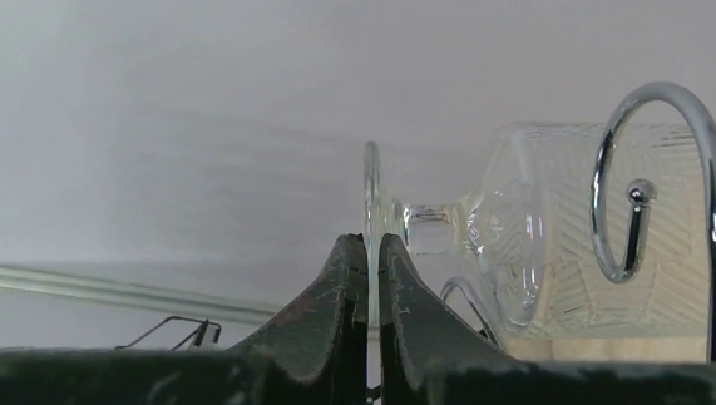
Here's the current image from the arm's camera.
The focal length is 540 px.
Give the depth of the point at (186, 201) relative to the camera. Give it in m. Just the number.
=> 0.69
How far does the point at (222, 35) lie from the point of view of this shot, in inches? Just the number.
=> 18
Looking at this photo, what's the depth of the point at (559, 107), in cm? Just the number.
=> 49
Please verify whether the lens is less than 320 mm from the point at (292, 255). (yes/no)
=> No
